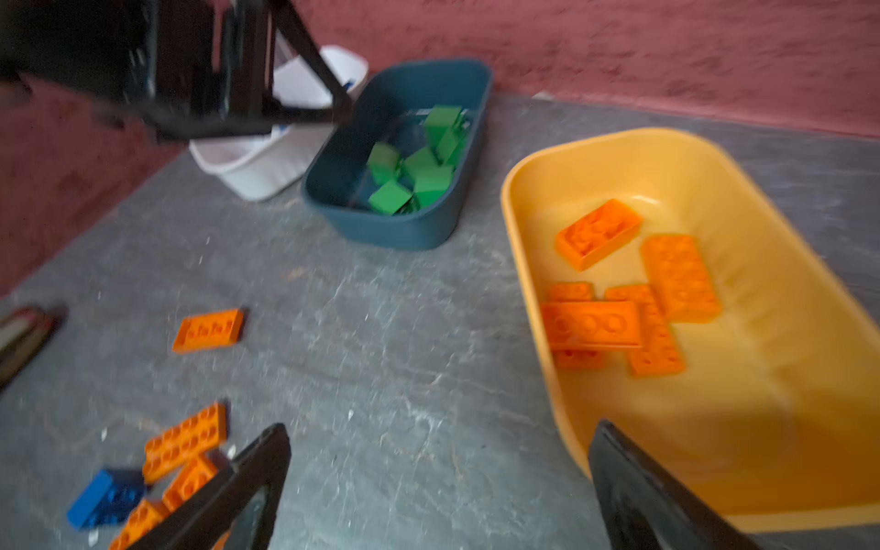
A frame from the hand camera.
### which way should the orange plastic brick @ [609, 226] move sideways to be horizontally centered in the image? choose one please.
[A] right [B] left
B

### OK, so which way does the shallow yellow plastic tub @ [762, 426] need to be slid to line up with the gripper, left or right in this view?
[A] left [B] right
A

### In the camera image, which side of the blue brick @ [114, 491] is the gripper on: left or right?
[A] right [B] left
A

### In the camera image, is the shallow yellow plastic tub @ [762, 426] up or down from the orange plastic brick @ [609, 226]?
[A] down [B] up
A

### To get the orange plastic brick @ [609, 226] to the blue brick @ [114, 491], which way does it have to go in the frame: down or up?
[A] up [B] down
B

